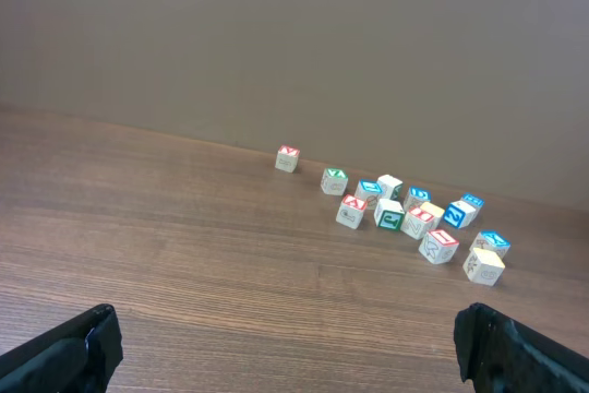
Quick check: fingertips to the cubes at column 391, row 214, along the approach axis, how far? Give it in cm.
34.5

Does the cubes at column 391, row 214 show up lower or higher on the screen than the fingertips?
higher

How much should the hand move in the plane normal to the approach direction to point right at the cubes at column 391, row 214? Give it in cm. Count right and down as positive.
[+12.7, +15.7]

